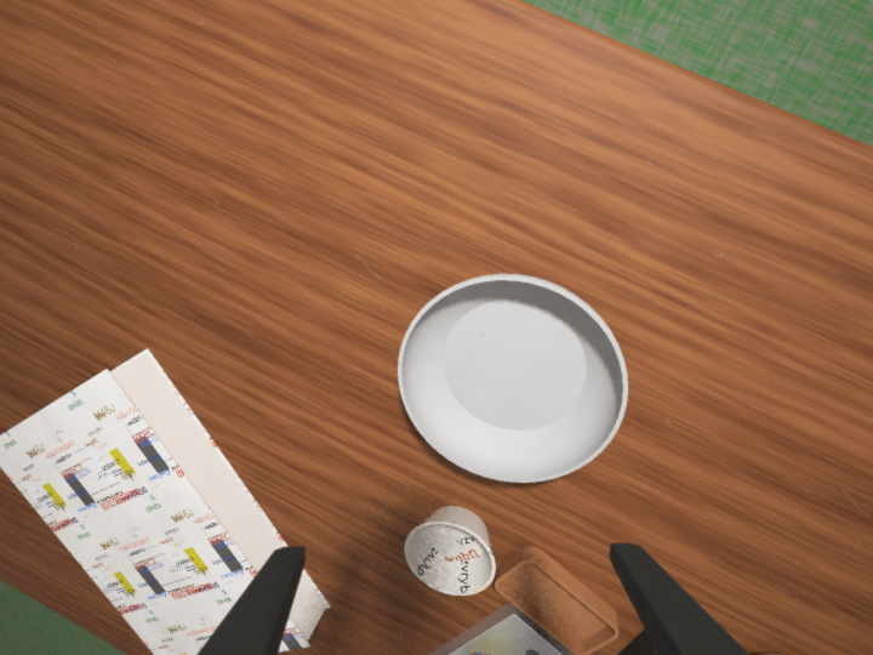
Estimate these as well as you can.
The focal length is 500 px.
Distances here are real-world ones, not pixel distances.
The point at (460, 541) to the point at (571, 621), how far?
7.9 cm.

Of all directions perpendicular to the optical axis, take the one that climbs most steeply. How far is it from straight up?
64°.

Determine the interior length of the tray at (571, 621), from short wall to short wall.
6.3 cm.

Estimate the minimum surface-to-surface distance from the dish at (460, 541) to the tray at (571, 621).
0.9 cm.

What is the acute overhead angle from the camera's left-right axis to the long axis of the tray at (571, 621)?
37°.

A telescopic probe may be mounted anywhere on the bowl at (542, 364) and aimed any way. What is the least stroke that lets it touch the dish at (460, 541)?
3.9 cm.

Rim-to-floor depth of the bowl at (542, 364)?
1.9 cm.

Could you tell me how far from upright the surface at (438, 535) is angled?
90°.

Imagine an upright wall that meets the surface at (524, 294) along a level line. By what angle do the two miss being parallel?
58°.

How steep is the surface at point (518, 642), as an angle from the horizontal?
0°.

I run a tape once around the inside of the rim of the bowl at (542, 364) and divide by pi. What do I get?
9.6 cm.

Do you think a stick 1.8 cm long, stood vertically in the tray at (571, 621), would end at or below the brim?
No.

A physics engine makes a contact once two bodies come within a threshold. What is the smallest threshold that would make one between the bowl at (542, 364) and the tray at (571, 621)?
6.3 cm.

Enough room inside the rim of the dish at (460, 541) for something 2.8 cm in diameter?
Yes.

